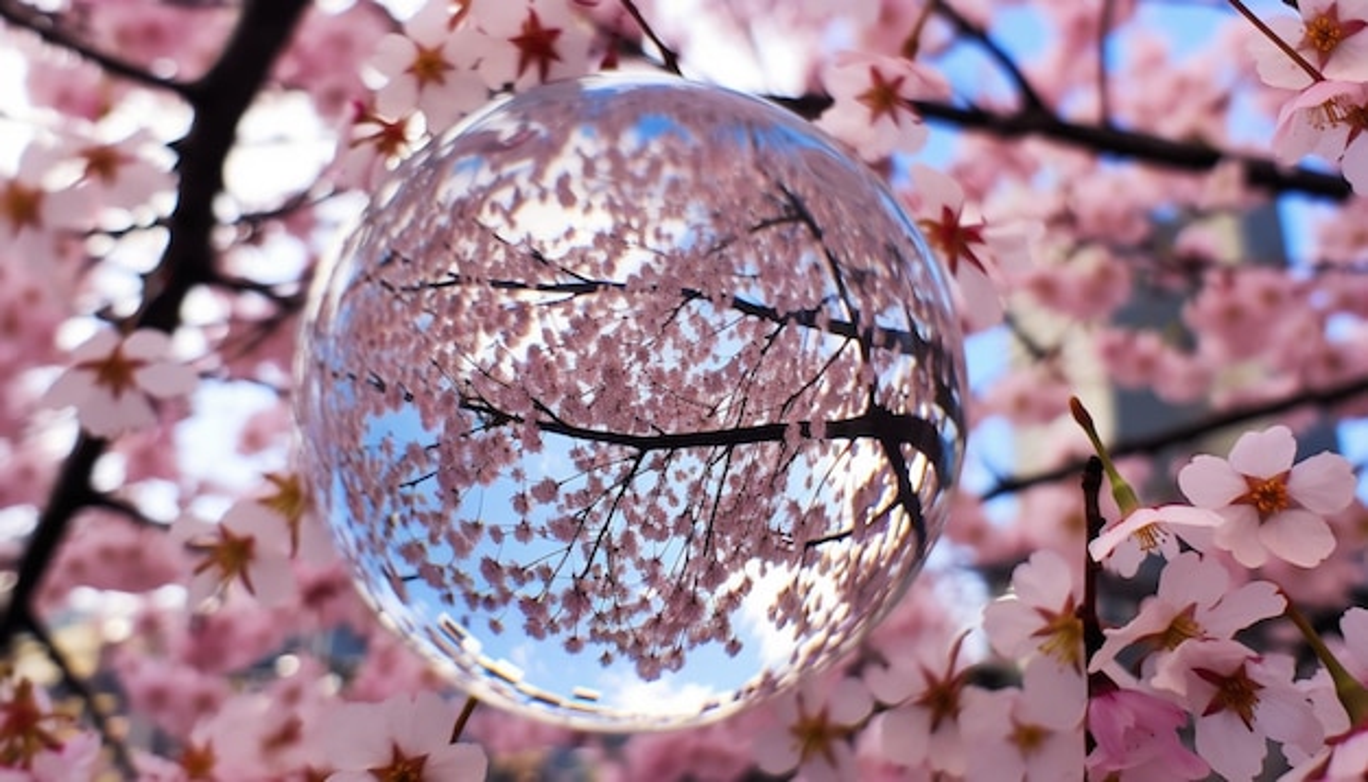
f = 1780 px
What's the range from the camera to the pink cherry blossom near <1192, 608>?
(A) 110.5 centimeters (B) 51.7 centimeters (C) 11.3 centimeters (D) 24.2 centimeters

D

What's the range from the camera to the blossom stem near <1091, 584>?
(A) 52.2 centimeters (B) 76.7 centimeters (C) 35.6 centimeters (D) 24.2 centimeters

D

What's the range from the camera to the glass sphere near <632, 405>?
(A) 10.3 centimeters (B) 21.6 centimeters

B

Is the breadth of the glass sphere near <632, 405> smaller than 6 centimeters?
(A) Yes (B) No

B

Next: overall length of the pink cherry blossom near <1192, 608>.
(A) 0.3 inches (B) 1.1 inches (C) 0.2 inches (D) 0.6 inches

B

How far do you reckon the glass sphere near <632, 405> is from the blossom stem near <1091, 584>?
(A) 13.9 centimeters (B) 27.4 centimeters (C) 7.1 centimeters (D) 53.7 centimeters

C

